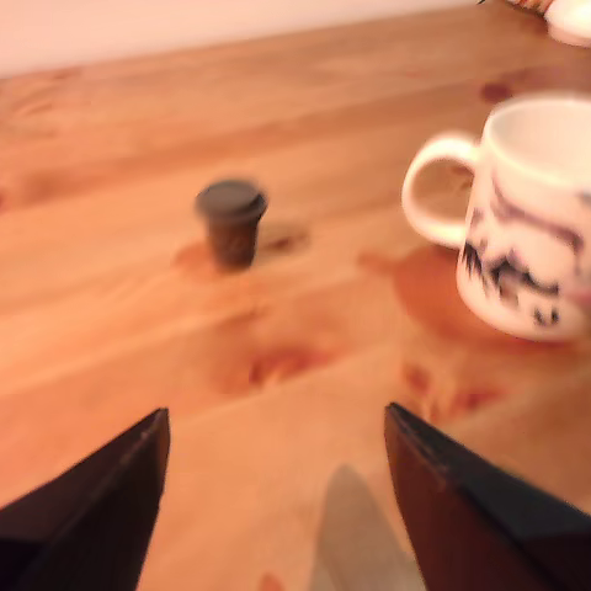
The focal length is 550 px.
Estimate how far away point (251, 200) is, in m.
0.250
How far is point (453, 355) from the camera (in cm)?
23.5
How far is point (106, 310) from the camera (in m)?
0.256
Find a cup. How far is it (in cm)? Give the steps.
Location: (548, 239)
Edges: (522, 97), (522, 336)
Apparent size = 336 - 97 = 239 px
Real size ~ 10.1 cm
Distance from the camera = focal length * real size / apparent size = 550 * 10.1 / 239 = 23.2 cm
